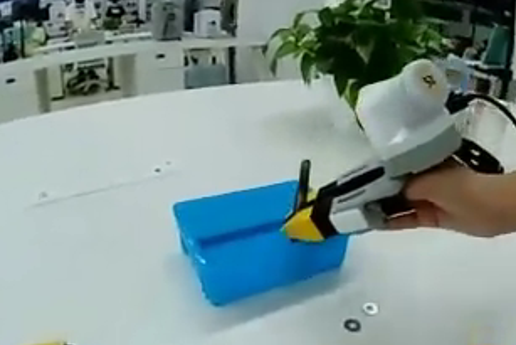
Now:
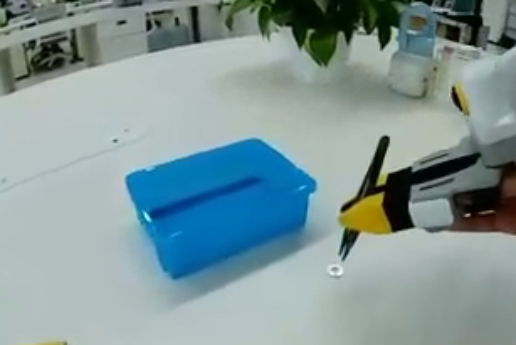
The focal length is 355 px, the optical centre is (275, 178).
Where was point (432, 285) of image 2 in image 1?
[460, 326]
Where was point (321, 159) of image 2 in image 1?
hidden
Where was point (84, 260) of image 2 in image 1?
[125, 280]
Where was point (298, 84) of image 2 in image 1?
[336, 131]
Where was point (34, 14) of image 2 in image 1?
[73, 37]
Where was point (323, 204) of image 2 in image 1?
[359, 247]
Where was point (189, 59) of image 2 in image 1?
[227, 99]
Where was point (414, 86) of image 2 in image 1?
hidden
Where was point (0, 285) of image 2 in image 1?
[35, 294]
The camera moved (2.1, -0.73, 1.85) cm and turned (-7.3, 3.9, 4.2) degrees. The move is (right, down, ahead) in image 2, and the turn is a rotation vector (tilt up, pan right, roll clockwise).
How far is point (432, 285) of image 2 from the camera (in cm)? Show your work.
In image 1: (460, 326)
Lens distortion: too large to triangulate
Estimated depth ≈ 30.2 cm
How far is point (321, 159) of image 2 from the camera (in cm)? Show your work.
In image 1: hidden, so can't triangulate
Estimated depth ≈ 49.4 cm
